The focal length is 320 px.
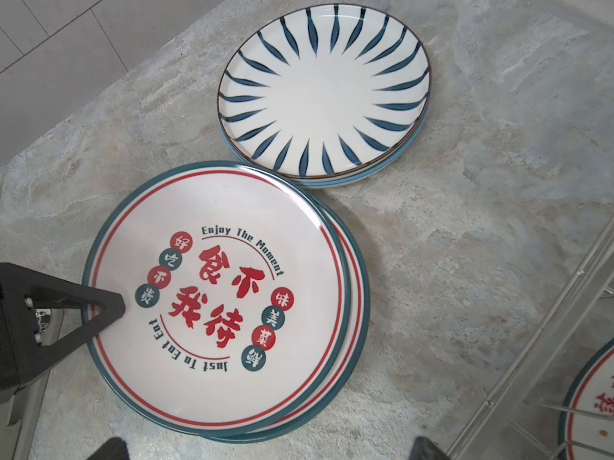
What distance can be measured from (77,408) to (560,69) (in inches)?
20.78

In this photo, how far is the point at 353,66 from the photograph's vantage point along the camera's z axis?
35.7 centimetres

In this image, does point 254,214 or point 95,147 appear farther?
point 95,147

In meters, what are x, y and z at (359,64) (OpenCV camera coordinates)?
(0.047, -0.153, 0.358)

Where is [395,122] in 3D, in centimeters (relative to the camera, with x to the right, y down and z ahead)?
(7.6, -8.8, 32.1)

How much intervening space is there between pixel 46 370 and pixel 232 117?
26.3cm

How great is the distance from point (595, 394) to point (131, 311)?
32.1 cm

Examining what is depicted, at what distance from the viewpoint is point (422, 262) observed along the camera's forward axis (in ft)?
0.930

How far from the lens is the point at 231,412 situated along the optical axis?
207mm

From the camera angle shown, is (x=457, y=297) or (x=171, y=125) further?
(x=171, y=125)

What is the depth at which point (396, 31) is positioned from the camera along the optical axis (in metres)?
0.363

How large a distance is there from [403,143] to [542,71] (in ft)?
0.535

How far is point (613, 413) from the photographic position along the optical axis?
210 millimetres

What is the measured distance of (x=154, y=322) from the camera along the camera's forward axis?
9.20 inches

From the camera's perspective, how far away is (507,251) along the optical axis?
285 millimetres

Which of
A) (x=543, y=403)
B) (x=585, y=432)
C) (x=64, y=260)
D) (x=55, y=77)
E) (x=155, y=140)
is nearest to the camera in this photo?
(x=585, y=432)

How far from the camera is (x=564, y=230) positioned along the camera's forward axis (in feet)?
0.958
